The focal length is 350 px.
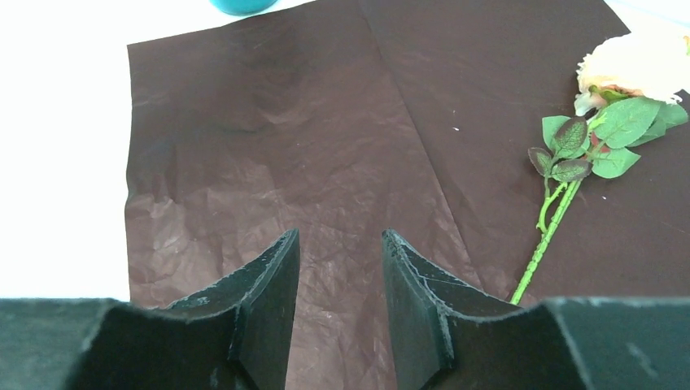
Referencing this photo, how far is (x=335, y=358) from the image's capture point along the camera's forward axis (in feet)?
0.85

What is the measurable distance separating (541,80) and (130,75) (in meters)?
0.44

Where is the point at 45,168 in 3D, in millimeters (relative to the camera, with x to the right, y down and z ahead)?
(-291, -27, 341)

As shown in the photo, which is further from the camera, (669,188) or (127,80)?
(127,80)

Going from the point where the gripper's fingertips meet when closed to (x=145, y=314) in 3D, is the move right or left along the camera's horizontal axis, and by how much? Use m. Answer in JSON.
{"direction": "left", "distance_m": 0.020}

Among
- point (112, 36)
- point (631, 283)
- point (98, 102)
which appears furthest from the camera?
point (112, 36)

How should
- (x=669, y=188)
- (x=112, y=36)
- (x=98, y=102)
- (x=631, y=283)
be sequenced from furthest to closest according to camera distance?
(x=112, y=36) → (x=98, y=102) → (x=669, y=188) → (x=631, y=283)

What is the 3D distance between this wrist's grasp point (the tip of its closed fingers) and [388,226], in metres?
0.15

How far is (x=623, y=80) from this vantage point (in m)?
0.28

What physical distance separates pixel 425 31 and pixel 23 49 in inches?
18.50

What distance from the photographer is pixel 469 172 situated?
0.32 m

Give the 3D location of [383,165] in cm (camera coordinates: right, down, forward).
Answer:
(3.7, -2.8, 32.2)

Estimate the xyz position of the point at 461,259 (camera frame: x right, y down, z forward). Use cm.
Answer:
(9.6, 5.1, 28.4)

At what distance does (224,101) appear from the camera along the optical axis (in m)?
0.36

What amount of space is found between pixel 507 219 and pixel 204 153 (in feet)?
0.92

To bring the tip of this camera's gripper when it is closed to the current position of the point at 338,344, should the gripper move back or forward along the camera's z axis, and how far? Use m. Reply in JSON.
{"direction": "forward", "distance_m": 0.114}

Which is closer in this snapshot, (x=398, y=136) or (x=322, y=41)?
(x=398, y=136)

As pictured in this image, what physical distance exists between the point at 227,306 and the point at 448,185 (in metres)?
0.27

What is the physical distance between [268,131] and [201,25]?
18.0 centimetres

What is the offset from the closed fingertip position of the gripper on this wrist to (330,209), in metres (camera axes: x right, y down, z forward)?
(-0.009, -0.006, 0.157)

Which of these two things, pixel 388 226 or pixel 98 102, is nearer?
pixel 388 226

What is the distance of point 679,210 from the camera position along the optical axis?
28.7 cm

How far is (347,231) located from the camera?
0.30 metres

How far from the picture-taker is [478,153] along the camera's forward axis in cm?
32.2

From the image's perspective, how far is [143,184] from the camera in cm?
32.6

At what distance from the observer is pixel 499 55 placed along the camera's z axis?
367 mm

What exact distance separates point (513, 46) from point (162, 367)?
0.43 m
